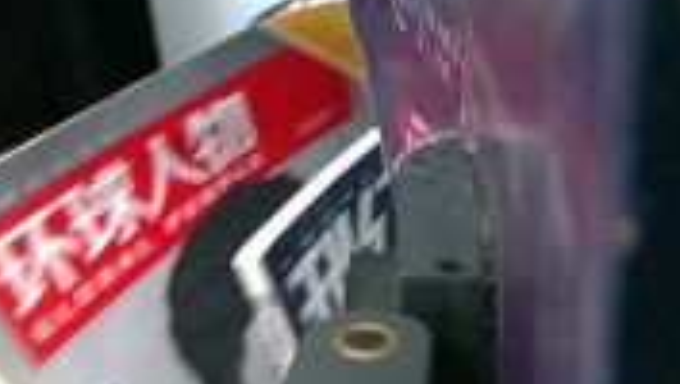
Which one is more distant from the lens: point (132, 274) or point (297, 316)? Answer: point (132, 274)
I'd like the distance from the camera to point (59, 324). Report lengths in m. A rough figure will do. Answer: 0.30
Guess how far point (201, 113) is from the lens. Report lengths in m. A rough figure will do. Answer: 0.34
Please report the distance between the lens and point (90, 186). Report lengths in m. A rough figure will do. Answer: 0.31
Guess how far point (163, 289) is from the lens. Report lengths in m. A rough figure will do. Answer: 0.33
